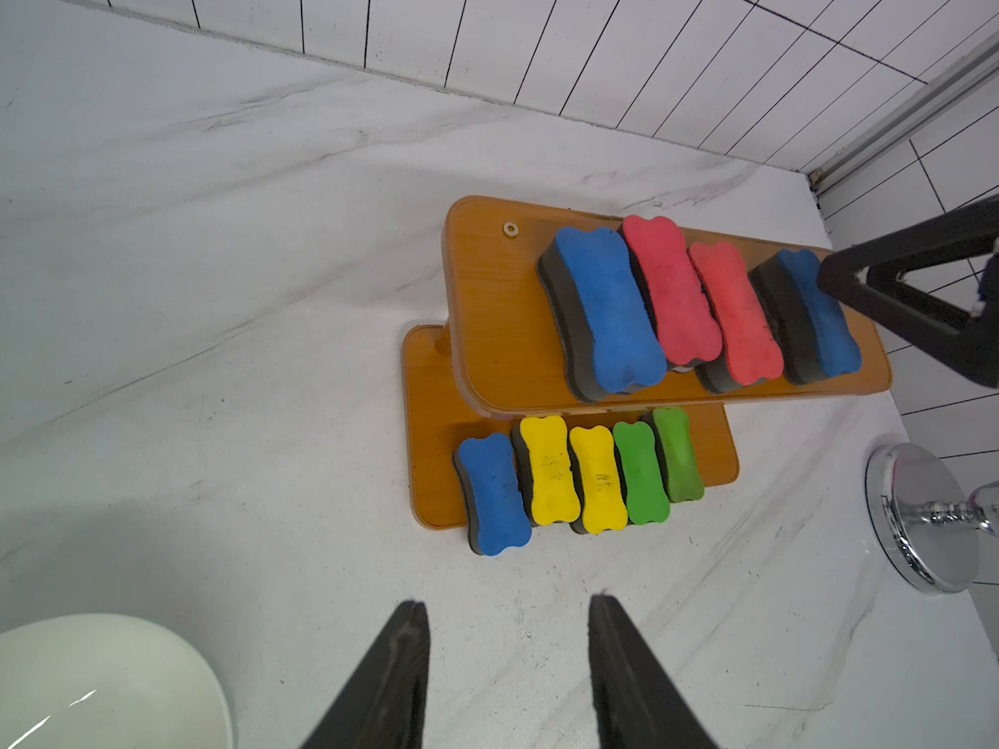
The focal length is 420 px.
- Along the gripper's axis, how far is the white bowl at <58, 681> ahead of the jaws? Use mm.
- 54 millimeters
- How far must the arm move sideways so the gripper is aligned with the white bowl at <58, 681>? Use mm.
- left by 207 millimeters
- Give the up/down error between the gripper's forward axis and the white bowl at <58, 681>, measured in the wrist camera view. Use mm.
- down by 120 millimeters
